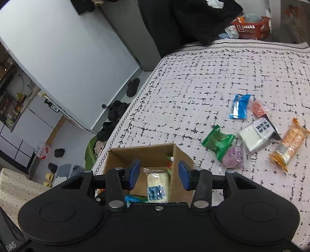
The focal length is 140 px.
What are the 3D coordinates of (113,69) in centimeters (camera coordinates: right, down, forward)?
(-46.4, -60.6, 135.6)

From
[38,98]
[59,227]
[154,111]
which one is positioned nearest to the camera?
[59,227]

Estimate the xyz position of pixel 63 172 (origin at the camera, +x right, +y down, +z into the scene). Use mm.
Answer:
(-1049, 490, 1274)

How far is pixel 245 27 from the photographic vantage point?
1.262 ft

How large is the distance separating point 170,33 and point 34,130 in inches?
94.66

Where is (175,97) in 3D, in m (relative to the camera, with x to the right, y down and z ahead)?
(0.047, -0.088, 0.411)

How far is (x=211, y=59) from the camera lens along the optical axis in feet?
1.377

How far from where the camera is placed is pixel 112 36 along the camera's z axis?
48.61 inches

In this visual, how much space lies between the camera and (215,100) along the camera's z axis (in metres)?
0.336

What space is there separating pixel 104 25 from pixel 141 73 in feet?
2.380

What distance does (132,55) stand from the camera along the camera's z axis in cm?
147.9

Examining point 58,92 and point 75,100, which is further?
point 75,100

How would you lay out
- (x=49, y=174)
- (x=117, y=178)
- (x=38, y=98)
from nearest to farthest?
(x=117, y=178) < (x=49, y=174) < (x=38, y=98)

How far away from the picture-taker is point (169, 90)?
0.446 meters

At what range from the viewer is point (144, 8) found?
47.4 cm

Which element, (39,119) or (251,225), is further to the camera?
(39,119)

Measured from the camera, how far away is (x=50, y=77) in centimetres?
90.0

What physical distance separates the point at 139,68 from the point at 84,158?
1150 mm

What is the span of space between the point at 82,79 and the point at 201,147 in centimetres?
124.5

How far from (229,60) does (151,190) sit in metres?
0.421

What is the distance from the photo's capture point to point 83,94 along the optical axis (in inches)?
46.51

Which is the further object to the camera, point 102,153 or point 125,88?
point 125,88

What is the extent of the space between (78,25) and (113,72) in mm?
639
